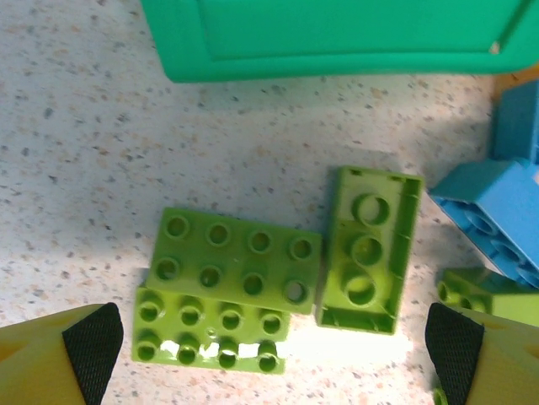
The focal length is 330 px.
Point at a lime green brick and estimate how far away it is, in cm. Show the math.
Location: (180, 329)
Edge pixels: (134, 323), (283, 340)
Span in pixels = √((283 − 134)² + (340 − 323)²) = 150 px
Actual span ≈ 6.0 cm
Distance from the camera = focal length × actual span / span in pixels = 330 × 6.0 / 150 = 13.2 cm
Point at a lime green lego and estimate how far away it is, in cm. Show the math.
Location: (375, 206)
Edge pixels: (355, 329), (382, 171)
Span in pixels = √((382 − 355)² + (329 − 171)²) = 160 px
Actual span ≈ 6.3 cm
Distance from the camera = focal length × actual span / span in pixels = 330 × 6.3 / 160 = 13.0 cm
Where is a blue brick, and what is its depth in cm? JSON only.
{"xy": [489, 197], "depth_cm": 10.7}
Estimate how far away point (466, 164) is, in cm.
13.1
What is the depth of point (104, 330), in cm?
8.6
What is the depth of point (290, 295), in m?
0.125
